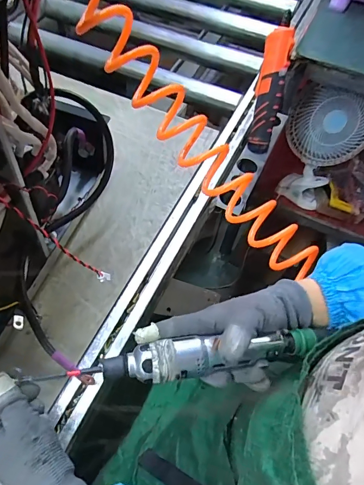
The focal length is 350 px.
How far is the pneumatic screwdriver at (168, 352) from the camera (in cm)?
34.3
